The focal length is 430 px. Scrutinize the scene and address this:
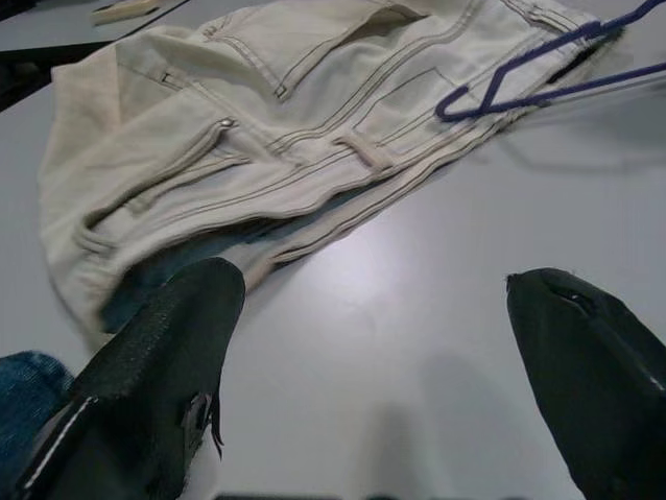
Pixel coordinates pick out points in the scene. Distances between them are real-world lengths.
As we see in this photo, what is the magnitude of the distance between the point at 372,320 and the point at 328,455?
0.06 m

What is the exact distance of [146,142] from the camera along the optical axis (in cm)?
28.5

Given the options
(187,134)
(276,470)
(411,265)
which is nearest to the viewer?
(276,470)

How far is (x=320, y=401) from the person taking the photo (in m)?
0.16

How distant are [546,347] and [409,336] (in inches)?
3.71

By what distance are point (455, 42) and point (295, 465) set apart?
32.0cm

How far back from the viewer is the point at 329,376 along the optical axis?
169 mm

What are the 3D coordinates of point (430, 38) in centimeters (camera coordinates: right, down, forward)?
(7.7, -16.7, 33.1)

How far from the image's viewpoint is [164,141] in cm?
28.3

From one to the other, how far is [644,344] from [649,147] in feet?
0.72

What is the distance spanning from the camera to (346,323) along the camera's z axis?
18.7cm

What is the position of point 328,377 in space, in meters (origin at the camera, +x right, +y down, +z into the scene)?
(-0.002, 0.051, 0.169)

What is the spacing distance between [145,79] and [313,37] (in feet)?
0.45

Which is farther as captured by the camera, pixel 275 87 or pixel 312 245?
pixel 275 87

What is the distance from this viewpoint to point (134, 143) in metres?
0.29

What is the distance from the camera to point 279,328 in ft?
0.62

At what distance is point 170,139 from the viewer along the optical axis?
283mm

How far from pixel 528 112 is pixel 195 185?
222mm

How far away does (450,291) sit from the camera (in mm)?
188

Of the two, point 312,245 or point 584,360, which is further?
point 312,245

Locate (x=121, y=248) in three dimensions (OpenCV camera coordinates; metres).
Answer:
(-0.106, 0.000, 0.212)

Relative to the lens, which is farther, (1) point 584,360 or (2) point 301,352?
(2) point 301,352

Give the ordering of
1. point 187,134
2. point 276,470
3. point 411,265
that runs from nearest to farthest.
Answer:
point 276,470
point 411,265
point 187,134
